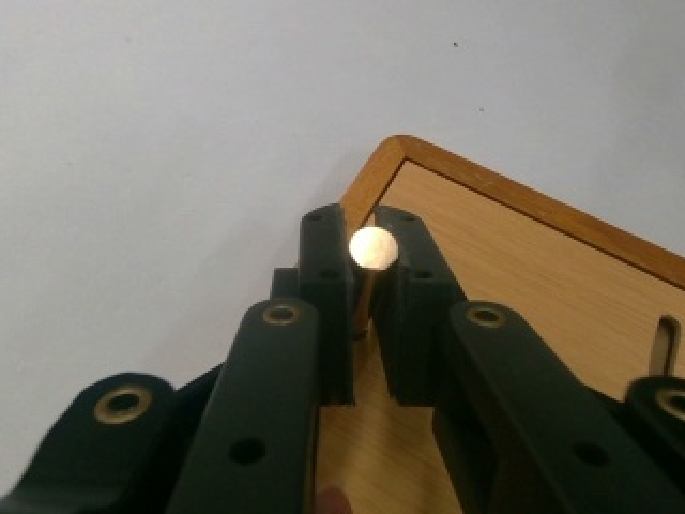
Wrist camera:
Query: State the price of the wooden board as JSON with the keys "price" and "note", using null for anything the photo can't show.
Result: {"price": null, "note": "The photo can't show what the wooden board cost."}
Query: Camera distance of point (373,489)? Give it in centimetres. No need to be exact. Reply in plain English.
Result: It's about 9 centimetres away.
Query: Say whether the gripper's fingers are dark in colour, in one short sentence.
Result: Yes, the gripper's fingers are dark.
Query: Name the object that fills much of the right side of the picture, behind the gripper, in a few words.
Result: A wooden board with a raised rim
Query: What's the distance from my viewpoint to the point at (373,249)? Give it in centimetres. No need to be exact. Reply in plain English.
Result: Depth: 9 centimetres.
